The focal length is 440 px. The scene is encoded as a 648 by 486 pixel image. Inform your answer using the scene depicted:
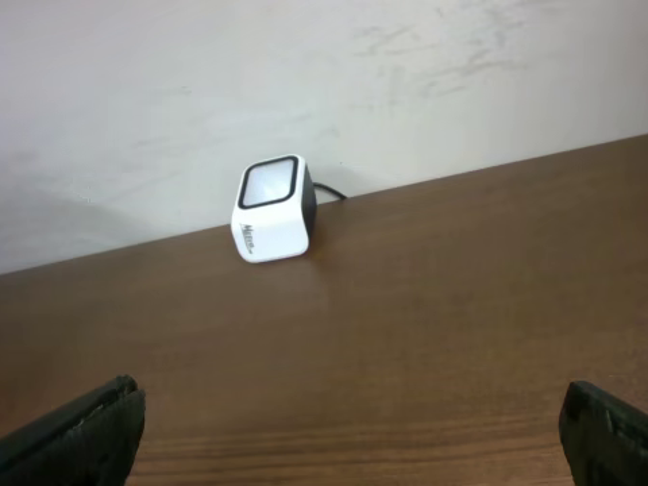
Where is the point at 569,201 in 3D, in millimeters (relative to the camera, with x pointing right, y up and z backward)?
(263, 44, -454)

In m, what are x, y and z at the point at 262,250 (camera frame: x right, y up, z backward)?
(-0.072, -0.009, -0.527)

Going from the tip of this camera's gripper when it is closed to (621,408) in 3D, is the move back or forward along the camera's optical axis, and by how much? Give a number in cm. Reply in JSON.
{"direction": "back", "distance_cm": 2.1}

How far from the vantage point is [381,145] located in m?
0.596

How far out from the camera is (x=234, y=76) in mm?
576

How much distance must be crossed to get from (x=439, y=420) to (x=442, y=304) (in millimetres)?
117

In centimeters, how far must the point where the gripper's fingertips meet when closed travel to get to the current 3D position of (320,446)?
22.0

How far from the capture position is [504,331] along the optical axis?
12.84 inches

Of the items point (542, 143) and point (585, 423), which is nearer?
point (585, 423)

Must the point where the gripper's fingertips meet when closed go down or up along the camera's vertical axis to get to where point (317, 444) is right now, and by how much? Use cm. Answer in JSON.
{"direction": "down", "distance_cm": 9.9}

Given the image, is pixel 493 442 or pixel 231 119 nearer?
pixel 493 442

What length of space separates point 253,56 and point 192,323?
33.8 cm

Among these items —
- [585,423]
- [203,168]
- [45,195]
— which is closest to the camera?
[585,423]

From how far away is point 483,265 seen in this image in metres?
0.403

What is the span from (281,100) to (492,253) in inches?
13.35

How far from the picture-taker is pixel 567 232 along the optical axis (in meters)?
0.408

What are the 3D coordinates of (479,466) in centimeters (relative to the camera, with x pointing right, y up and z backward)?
(8.9, -12.8, -24.4)

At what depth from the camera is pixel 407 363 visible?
12.96 inches

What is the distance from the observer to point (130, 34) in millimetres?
564

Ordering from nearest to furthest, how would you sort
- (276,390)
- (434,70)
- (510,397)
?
(510,397) → (276,390) → (434,70)

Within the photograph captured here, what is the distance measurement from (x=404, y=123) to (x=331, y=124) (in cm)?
9.8

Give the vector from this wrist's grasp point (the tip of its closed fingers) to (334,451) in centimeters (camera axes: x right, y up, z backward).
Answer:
(0.1, -10.1, -18.9)

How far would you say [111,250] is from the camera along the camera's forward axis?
728 mm

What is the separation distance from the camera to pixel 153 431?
35.0 cm

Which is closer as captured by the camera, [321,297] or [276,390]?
[276,390]

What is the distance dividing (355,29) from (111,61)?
0.321 metres

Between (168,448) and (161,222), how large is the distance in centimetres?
43.5
